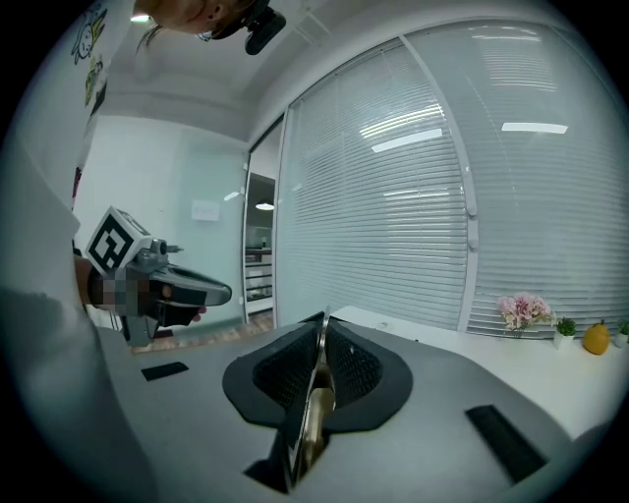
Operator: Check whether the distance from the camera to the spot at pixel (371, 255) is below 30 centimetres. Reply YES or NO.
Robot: NO.
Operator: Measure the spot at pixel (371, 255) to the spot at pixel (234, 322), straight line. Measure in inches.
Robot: 76.2 inches.
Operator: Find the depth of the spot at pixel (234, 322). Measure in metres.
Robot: 1.666 metres.
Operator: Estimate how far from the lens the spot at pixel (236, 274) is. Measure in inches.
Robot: 68.2 inches.
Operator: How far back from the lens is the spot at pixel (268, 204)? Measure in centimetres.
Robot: 234.9 centimetres.
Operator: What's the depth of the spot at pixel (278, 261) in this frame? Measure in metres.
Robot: 1.078 metres.
